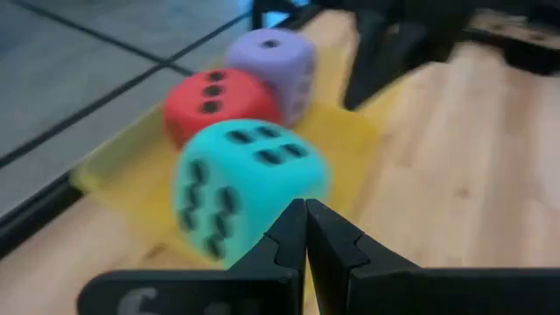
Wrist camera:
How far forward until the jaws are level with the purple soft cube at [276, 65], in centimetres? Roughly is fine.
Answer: Approximately 18 centimetres.
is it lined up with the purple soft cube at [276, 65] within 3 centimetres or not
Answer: Nope.
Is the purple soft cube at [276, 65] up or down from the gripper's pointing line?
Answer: Up.
